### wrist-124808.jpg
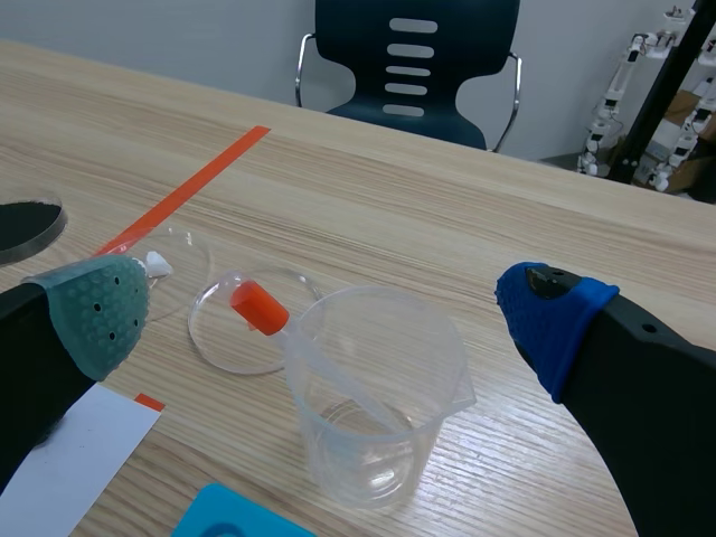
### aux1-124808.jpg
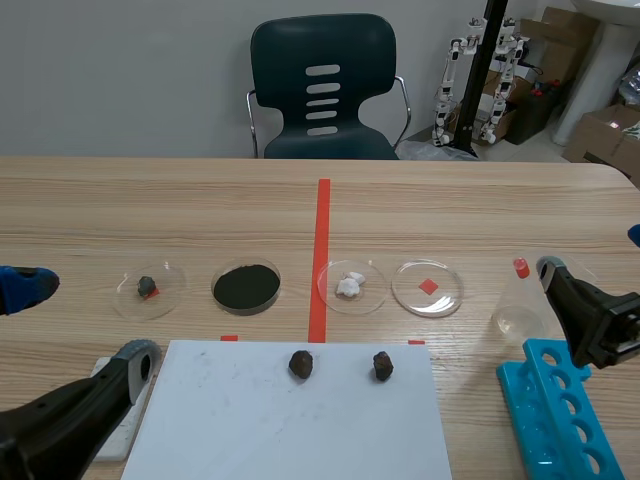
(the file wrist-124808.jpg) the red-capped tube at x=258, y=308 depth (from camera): 16 centimeters
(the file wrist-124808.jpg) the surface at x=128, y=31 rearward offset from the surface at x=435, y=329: 93 centimeters
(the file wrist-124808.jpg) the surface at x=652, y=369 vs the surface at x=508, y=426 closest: The surface at x=652, y=369
